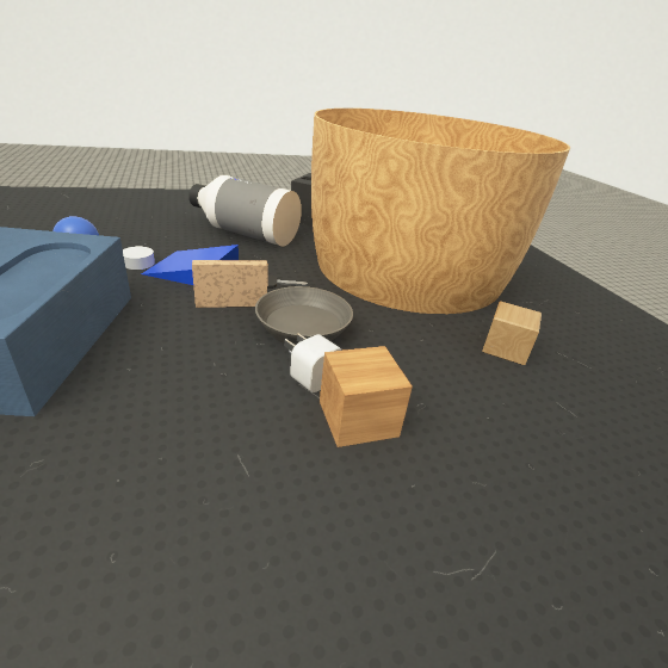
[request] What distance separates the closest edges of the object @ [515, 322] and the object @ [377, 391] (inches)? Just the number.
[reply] 5
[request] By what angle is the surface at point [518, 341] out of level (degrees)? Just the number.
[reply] 90
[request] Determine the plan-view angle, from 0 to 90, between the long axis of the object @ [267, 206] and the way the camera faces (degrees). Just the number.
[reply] 68
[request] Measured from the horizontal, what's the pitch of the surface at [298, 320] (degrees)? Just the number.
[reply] 0
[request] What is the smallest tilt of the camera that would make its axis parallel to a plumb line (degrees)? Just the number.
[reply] 57
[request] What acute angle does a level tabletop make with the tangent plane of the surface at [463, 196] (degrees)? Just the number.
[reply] 89
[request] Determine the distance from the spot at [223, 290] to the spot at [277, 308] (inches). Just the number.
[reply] 2
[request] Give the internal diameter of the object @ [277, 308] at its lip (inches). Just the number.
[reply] 3
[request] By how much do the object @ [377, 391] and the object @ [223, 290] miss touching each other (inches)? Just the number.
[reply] 6
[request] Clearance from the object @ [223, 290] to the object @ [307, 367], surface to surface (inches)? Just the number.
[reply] 3
